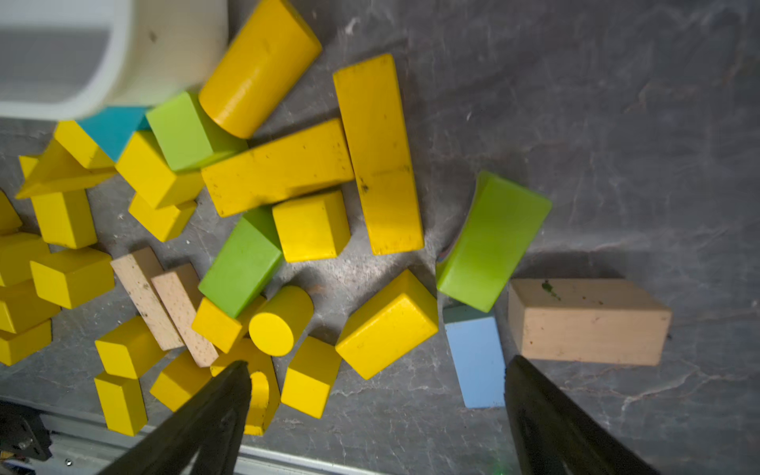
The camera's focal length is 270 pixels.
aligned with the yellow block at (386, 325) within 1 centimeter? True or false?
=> false
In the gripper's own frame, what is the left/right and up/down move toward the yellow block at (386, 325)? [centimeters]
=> 0.6 centimeters right / 2.3 centimeters down
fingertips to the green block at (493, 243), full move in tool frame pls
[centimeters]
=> 5.5 centimeters right / 2.7 centimeters up / 4.6 centimeters forward
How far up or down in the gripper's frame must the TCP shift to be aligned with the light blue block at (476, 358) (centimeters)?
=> 4.7 centimeters down
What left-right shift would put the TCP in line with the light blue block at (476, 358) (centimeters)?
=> 6.1 centimeters right
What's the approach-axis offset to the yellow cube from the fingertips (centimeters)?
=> about 5.0 centimeters
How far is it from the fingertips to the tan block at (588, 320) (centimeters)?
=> about 10.6 centimeters
